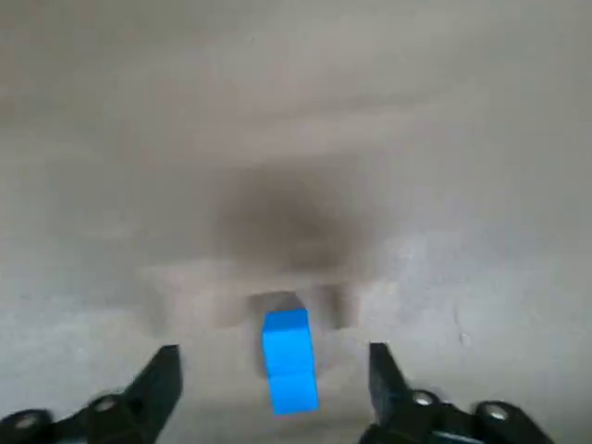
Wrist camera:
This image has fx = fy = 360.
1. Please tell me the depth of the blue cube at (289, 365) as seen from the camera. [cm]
That's 14.4 cm.
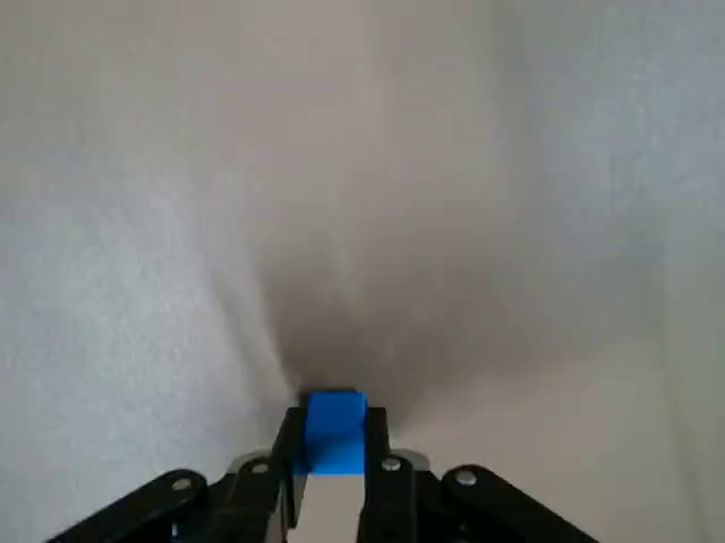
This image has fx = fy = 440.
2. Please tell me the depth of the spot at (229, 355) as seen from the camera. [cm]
That's 15.2 cm.
